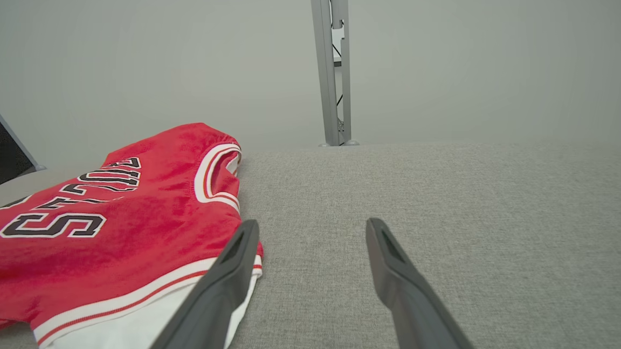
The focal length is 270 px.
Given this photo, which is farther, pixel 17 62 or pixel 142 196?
pixel 17 62

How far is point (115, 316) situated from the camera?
0.560ft

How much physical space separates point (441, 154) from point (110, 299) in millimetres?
364

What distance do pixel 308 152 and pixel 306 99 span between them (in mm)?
279

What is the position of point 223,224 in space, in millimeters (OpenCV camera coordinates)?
(-71, 41, 215)

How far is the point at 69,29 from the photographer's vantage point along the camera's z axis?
59.5cm

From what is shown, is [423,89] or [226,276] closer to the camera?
[226,276]

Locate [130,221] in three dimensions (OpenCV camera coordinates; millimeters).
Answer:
(-160, 42, 232)

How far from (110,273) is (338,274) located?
0.179 m

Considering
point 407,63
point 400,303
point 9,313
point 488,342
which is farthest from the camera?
point 407,63

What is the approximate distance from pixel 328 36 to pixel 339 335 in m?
0.556

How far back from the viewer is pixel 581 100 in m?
0.548

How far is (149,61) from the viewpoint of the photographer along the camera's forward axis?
2.038ft

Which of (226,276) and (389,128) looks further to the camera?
(389,128)

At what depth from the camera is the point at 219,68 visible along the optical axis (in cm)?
61.1

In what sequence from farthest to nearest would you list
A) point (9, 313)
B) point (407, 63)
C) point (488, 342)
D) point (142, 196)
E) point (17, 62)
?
point (17, 62) > point (407, 63) > point (142, 196) > point (9, 313) > point (488, 342)

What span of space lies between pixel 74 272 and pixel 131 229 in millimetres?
51

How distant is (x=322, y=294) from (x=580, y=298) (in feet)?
0.525

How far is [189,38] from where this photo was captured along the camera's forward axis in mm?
584

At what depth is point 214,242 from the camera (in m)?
0.204

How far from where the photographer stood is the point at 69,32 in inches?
23.55

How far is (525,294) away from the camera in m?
0.164

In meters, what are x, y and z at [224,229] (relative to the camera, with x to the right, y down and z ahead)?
(-0.069, 0.045, 0.213)
